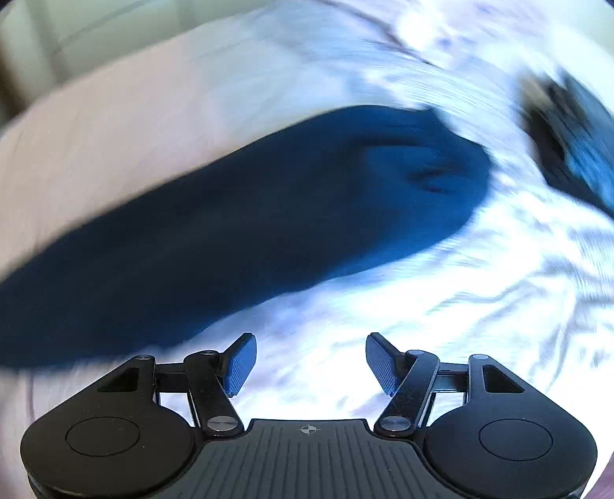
1. Need to know the nearer one: the surface at column 92, row 162 or the surface at column 229, row 495. Return JSON.
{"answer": "surface at column 229, row 495"}
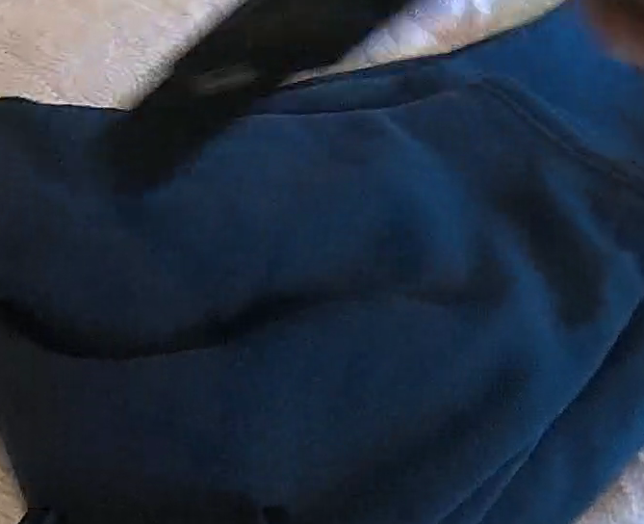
2. Need to know the nearer one: the surface at column 477, row 413 or the surface at column 634, row 410. Return JSON.
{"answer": "surface at column 477, row 413"}
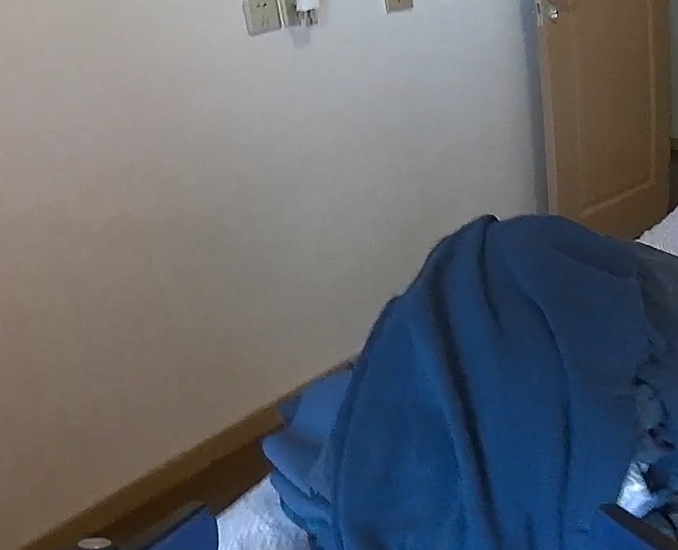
3. Need to know the nearer one: the surface at column 397, row 3 or the surface at column 68, row 283. Return JSON.
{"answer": "surface at column 68, row 283"}
